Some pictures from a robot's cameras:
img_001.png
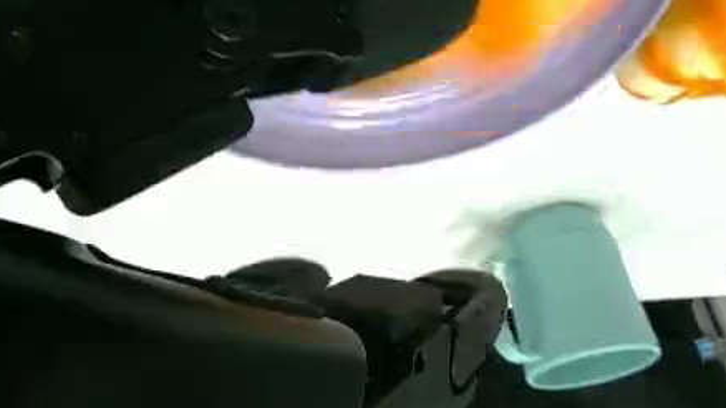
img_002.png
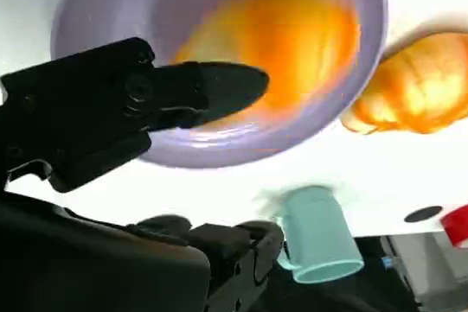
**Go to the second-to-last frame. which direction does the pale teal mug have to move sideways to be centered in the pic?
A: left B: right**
A: left

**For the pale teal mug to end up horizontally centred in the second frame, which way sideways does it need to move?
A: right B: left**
B: left

